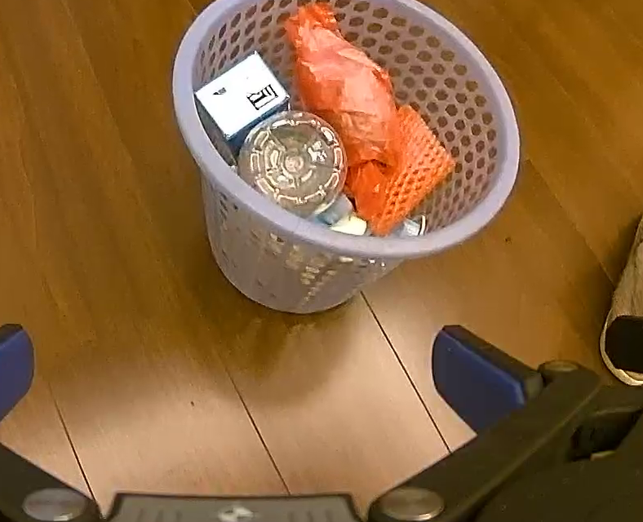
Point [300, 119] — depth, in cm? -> 34.3 cm
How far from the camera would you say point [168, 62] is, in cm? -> 61.9 cm
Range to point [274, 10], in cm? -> 42.9 cm
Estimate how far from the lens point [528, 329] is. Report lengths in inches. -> 23.2 in
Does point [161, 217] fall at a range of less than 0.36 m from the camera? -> nope
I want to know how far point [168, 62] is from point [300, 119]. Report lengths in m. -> 0.343 m
